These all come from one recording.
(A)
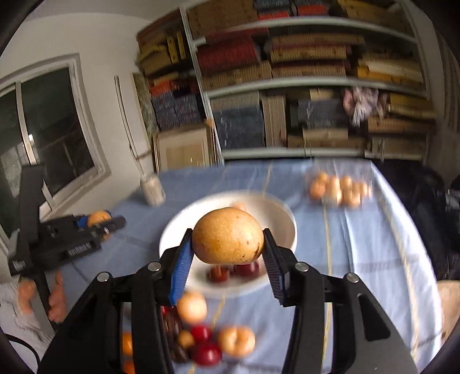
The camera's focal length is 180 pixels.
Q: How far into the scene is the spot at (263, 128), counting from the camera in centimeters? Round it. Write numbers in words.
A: One hundred twenty-eight centimetres.
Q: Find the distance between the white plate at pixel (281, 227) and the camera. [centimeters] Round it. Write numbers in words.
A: Thirty-two centimetres.
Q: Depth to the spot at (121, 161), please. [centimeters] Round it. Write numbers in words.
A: One hundred thirty-five centimetres.
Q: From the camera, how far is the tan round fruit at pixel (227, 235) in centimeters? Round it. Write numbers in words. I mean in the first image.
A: Ten centimetres.
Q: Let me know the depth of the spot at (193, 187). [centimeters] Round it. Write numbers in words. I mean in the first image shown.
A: Fifty-eight centimetres.
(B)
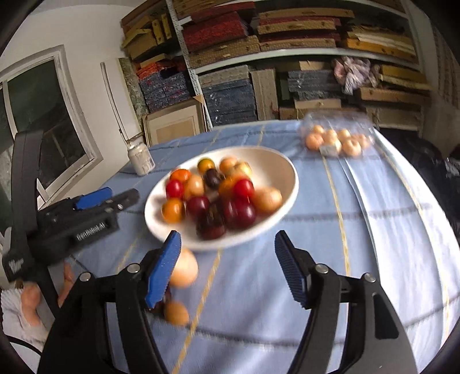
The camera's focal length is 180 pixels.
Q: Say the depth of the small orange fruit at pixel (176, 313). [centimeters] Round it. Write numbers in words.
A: Fourteen centimetres.
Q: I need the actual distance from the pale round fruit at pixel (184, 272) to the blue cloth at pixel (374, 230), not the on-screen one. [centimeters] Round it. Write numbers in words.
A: Twenty-four centimetres.
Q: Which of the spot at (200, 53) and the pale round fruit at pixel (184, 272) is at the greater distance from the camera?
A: The spot at (200, 53).
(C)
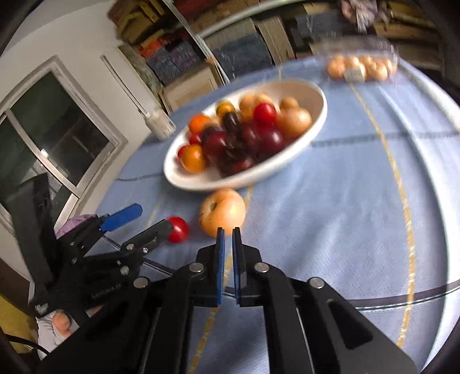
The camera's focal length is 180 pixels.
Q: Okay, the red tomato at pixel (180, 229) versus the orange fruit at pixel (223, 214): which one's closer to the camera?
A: The orange fruit.
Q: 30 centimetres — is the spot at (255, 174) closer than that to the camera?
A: Yes.
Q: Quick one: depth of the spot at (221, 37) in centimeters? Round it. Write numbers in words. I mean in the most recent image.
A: Ninety-three centimetres.
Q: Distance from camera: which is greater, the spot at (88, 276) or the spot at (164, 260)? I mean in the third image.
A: The spot at (164, 260).
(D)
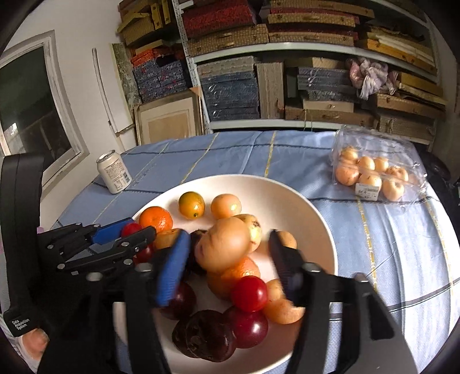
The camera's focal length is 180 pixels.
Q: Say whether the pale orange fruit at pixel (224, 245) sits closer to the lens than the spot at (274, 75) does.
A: Yes.
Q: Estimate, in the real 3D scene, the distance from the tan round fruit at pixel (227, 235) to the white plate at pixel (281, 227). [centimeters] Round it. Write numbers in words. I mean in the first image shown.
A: Twenty-four centimetres.
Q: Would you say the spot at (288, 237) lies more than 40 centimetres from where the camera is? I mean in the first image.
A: No.
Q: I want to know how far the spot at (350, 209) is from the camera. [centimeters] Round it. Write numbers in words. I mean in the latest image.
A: Twenty-one centimetres.
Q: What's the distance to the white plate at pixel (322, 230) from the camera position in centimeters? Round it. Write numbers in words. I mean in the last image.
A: Sixteen centimetres.
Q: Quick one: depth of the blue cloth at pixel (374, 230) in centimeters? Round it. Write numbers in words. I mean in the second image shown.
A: Seventeen centimetres.
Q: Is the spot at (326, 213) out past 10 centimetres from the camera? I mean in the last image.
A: Yes.
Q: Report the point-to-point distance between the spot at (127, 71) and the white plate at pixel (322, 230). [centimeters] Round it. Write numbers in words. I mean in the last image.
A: One hundred seventy-six centimetres.
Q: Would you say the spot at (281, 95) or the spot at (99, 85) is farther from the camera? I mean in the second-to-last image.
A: The spot at (99, 85).
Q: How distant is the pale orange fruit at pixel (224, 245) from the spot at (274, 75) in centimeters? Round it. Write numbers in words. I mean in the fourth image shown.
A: One hundred fifteen centimetres.
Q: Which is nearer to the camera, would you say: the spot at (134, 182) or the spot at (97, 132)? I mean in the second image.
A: The spot at (134, 182).
